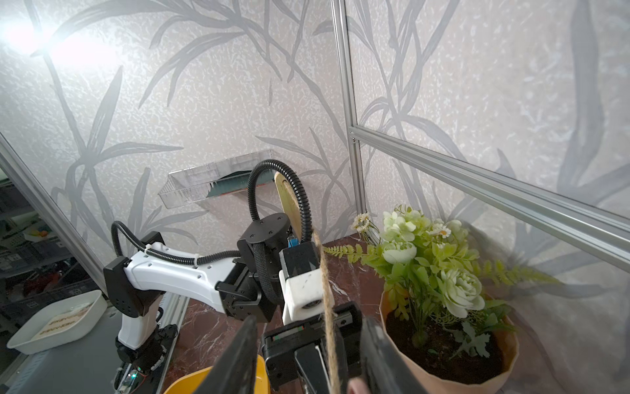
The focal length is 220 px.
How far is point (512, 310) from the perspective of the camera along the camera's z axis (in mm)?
375

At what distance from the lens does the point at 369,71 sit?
0.612m

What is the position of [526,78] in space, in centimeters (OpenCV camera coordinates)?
(26.8, -13.7, 27.0)

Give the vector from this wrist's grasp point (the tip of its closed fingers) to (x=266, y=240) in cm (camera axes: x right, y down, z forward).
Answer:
(-4.7, -0.6, 15.4)

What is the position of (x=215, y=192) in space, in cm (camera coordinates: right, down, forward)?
(-29.7, -1.7, 70.9)

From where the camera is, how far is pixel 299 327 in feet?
0.697

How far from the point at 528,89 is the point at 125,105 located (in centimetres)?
90.1

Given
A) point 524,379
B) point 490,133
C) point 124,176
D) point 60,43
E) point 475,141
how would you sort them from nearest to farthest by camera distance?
1. point 490,133
2. point 475,141
3. point 524,379
4. point 60,43
5. point 124,176

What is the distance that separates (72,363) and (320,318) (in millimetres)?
950

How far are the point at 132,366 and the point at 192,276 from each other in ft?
1.598

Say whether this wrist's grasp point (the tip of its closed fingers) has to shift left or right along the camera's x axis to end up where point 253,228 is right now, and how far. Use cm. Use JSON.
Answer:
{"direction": "left", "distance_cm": 7.1}

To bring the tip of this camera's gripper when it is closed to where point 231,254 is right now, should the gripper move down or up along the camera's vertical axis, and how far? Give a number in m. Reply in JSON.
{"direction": "down", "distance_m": 0.032}

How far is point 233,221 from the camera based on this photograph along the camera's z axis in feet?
2.834

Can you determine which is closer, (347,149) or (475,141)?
(475,141)

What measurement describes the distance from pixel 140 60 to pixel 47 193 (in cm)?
50.0

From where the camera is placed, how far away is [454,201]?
1.436 ft

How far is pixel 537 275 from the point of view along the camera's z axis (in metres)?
0.307

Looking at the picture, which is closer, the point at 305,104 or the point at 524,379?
the point at 524,379

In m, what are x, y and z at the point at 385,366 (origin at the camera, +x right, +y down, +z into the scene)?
(0.024, 0.048, 0.068)

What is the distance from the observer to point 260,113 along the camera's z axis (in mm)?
732

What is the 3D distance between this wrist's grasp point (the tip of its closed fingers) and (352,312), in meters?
0.147

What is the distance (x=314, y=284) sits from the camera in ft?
0.528

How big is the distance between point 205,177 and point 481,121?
754 mm

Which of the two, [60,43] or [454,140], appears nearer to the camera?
[454,140]

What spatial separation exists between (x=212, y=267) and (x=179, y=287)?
58 mm

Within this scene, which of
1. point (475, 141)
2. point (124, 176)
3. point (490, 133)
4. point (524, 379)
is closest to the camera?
point (490, 133)

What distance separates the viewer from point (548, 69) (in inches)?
9.75
